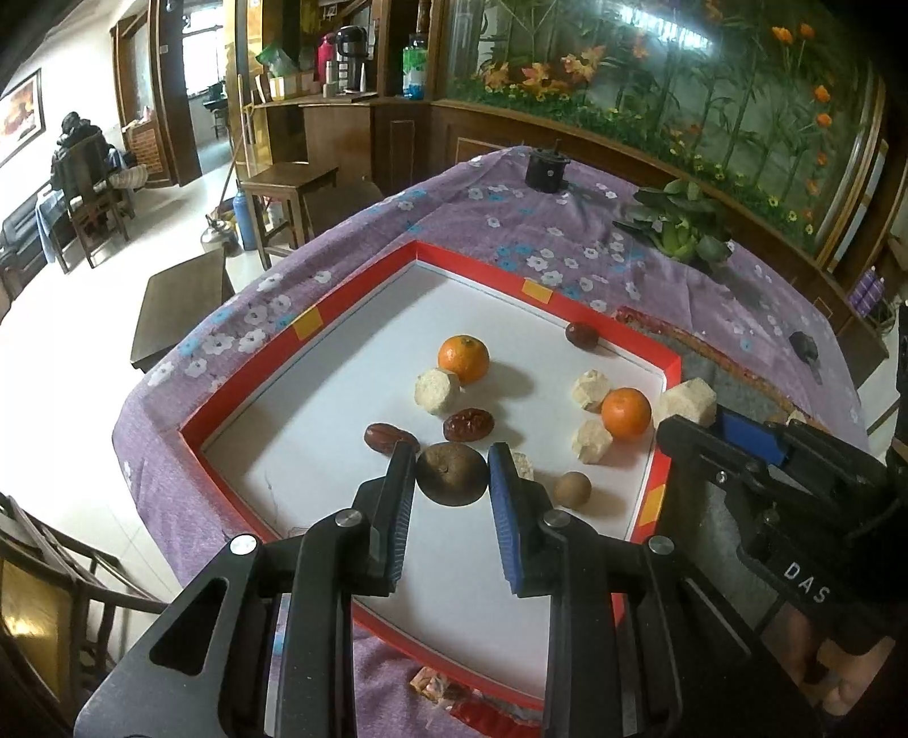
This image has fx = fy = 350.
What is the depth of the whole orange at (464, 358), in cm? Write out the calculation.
Actual size ~ 3.4 cm
Edge pixels: (443, 342), (485, 373)
Size in pixels = sqrt((485 - 443)**2 + (373 - 342)**2) = 52 px
Depth = focal length * actual size / size in pixels = 350 * 3.4 / 52 = 22.9 cm
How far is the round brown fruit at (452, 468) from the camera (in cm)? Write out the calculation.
Actual size ~ 2.3 cm
Edge pixels: (452, 442), (452, 506)
Size in pixels = 506 - 442 = 64 px
Depth = focal length * actual size / size in pixels = 350 * 2.3 / 64 = 12.6 cm
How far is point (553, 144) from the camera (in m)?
1.09
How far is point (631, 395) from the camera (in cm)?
20.1
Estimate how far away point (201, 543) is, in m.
0.15
